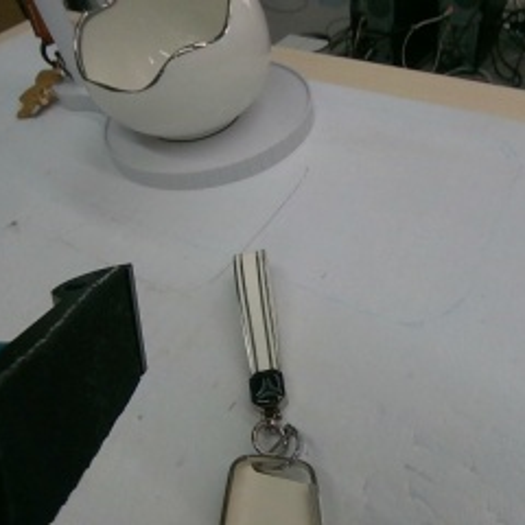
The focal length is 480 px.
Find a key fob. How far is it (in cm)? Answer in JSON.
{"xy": [272, 497], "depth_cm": 18.3}
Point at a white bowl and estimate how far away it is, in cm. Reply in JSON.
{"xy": [171, 60], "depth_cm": 28.1}
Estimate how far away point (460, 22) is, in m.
1.53
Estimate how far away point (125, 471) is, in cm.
20.9
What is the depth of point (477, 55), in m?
1.60
